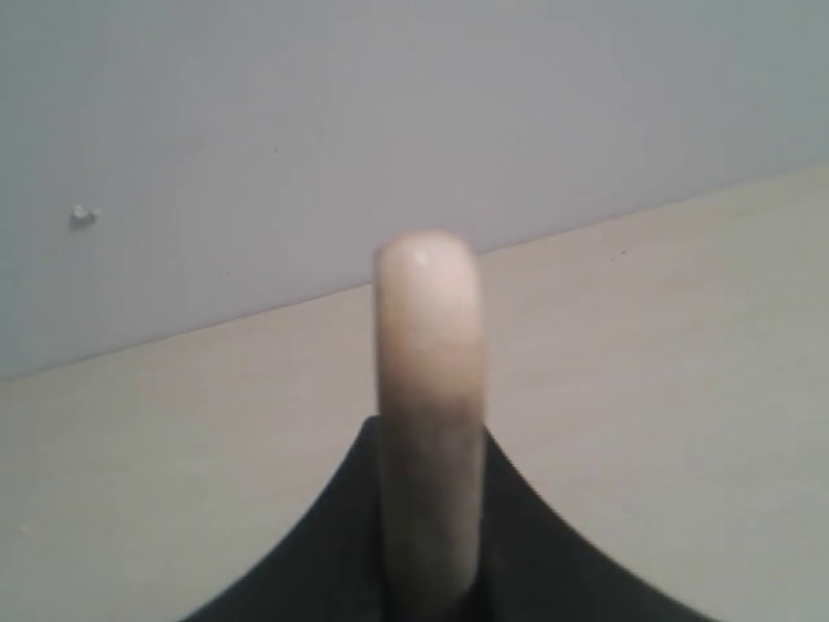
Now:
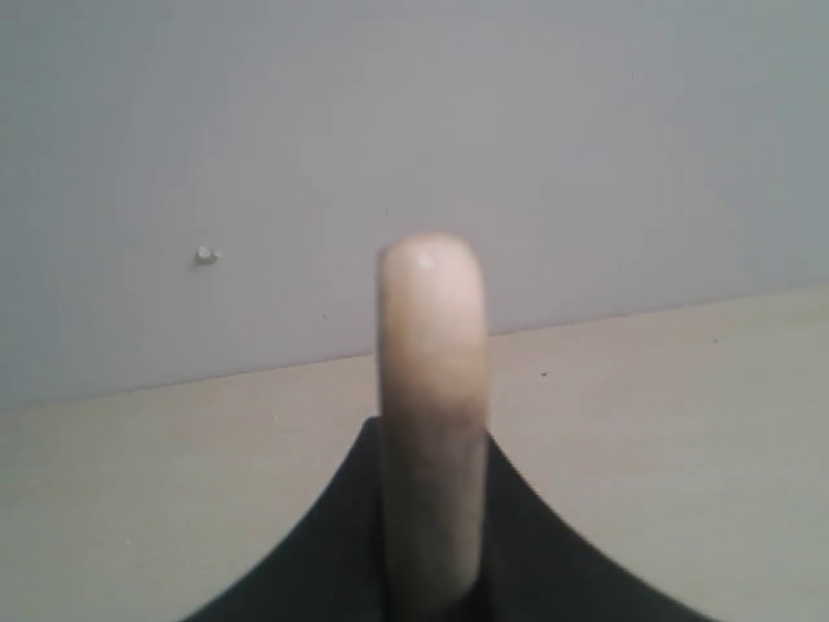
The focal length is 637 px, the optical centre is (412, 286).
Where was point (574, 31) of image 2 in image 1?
out of view
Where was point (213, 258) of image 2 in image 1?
[91, 217]
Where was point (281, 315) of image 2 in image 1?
[177, 275]
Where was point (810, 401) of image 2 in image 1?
[716, 297]
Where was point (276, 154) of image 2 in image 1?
[144, 92]
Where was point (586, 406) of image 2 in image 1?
[497, 330]
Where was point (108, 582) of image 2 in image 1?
out of view
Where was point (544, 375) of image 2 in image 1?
hidden
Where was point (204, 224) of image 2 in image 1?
[75, 180]
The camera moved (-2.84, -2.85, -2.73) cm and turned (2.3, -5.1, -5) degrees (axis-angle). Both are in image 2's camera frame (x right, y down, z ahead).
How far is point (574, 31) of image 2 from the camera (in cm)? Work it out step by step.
Match in image 1: out of view, so can't triangulate
Depth by eye ≈ 39.7 cm
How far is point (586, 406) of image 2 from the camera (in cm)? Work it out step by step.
Match in image 1: (497, 330)
Lens distortion: small
Corrected for the turn = (497, 330) rotated by (-2.3, 5.1, 5) degrees = (551, 367)
Disparity in y = 367 − 406 = -39 px
Pixels from centre = 367 − 286 = 81 px
Depth = (focal length × move down − pixels from centre × move ahead) / disparity = (637 × (-2.85) − 81 × (-2.73)) / (-39) = (-1815.45 − (-221.13)) / (-39) = -1594.32 / (-39) = 40.9 cm
